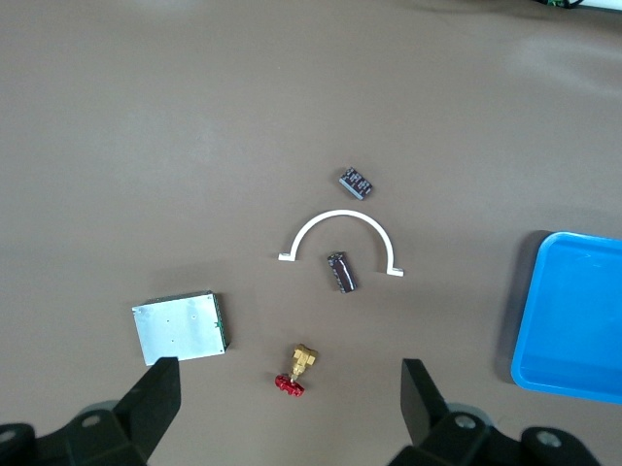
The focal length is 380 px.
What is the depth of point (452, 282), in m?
0.619
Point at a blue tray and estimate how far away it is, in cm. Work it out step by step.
Location: (569, 345)
Edge pixels: (565, 394), (589, 236)
Size in pixels = √((589 - 565)² + (394 - 236)²) = 160 px
Real size ≈ 26.1 cm
Depth = focal length · real size / size in pixels = 380 · 26.1 / 160 = 62.0 cm
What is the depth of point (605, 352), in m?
0.630
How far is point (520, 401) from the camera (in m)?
0.641
